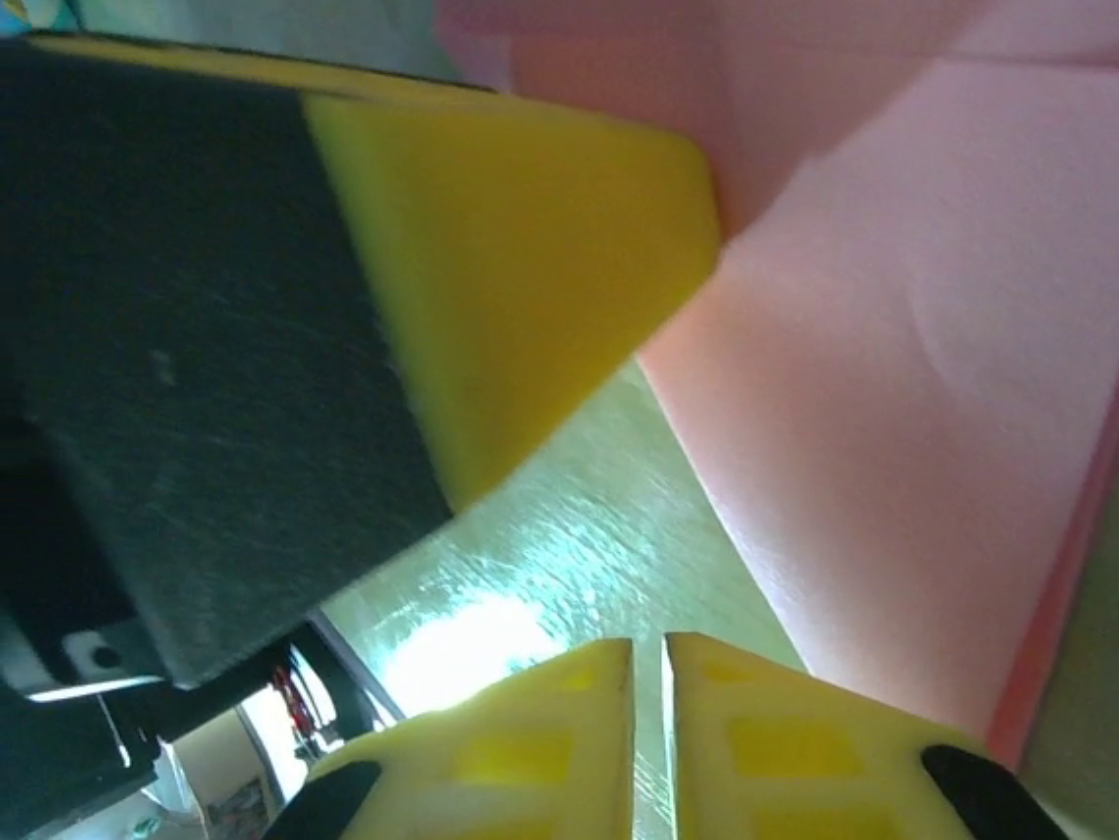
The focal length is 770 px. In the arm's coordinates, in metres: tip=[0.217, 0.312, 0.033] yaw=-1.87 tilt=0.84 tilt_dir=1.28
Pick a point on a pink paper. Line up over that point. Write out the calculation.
Pink paper: at (888, 379)
Where the gripper would land: (761, 587)
Error right in the image: about 0.016 m
Error up in the image: about 0.037 m
Image right, in the arm's axes = (cos(yaw), sin(yaw)) = (cos(-1.87), sin(-1.87)) = (-0.295, -0.956)
Image up, in the arm's axes = (-sin(yaw), cos(yaw)) = (0.956, -0.295)
Move = error right * image right + error up * image up = 0.016 * (-0.295, -0.956) + 0.037 * (0.956, -0.295) = (0.031, -0.026) m
New position = tip + move = (0.217, 0.312) + (0.031, -0.026) = (0.248, 0.286) m
Length of the move = sqrt(0.031^2 + (-0.026)^2) = 0.040 m
Lined up already (within 0.02 m)? 0.040 >= 0.02, so no
